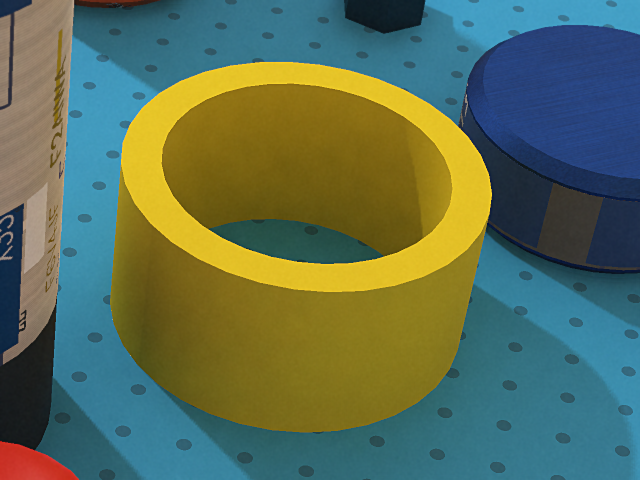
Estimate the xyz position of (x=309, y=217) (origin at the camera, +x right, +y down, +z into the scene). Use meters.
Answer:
(-0.003, -0.007, 0.568)

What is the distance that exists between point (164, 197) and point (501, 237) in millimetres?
124

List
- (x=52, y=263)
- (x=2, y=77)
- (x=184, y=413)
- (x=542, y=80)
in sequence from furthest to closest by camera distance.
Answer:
(x=542, y=80), (x=184, y=413), (x=52, y=263), (x=2, y=77)

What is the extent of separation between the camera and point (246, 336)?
48.4 centimetres

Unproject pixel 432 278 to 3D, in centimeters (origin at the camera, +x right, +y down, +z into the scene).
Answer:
(2.8, 1.0, 48.6)

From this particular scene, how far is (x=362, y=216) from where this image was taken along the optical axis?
56.1 cm

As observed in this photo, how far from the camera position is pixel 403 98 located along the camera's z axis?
1.772 ft

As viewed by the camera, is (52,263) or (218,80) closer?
(52,263)

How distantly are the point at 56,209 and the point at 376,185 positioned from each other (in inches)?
5.14

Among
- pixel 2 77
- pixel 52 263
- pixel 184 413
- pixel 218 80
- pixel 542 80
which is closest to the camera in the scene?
pixel 2 77

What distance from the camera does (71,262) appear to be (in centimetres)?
54.3

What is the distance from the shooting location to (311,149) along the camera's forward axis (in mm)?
553

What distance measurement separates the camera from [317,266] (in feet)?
1.575

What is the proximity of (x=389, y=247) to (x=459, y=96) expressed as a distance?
89 millimetres

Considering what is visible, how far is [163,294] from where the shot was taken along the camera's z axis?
0.492 meters

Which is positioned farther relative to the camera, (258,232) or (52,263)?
(258,232)

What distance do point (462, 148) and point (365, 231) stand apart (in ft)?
0.165

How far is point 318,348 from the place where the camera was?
0.485 meters

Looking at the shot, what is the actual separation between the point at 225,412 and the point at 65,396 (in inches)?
1.62

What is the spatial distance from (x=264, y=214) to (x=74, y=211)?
0.054 metres

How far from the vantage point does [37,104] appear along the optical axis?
0.413m

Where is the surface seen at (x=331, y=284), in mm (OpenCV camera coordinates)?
(3, 11, 475)
